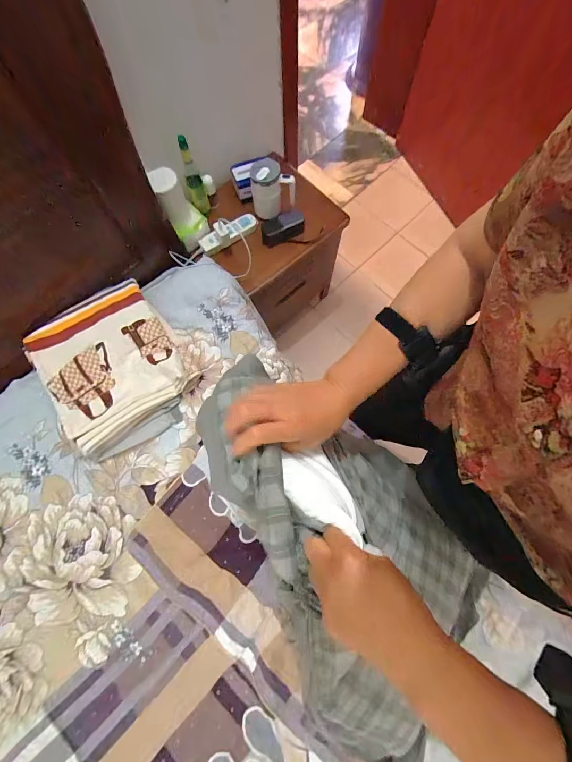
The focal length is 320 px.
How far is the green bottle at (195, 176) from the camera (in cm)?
91.0
